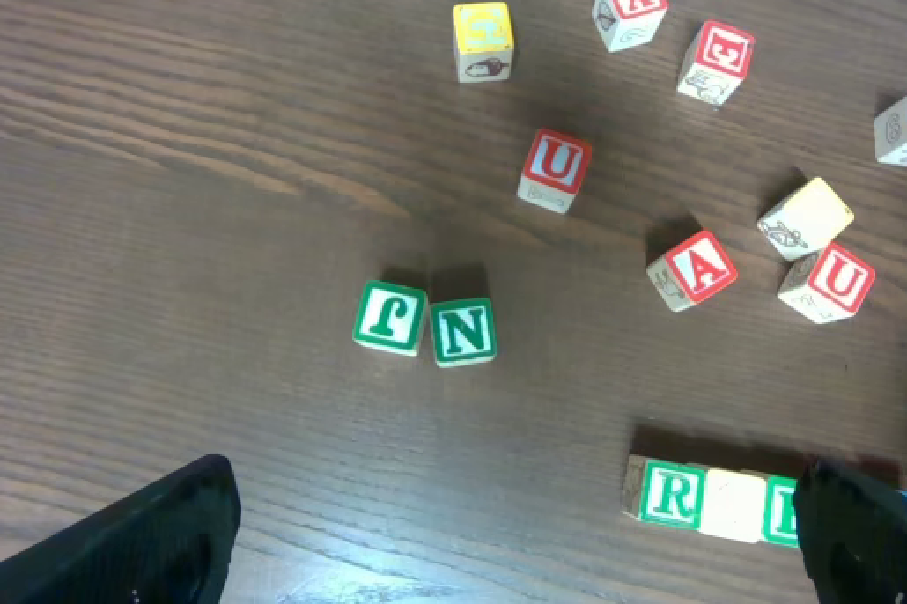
(1) After turning this image a quarter turn clockwise, is the green-edged cube @ column 779, row 527 above or below the green-faced cube @ column 391, row 307?
Solution: below
(2) Scrolling through this picture from its lower end, which of the green-faced cube @ column 391, row 307 or the yellow-topped cube @ column 481, row 32 do you come across first?
Solution: the green-faced cube
(3) To shrink the gap between the green-edged cube @ column 779, row 527 and the yellow-topped cube @ column 481, row 32, which way in the picture should the green-edged cube @ column 779, row 527 be slid, right or left?
Solution: left
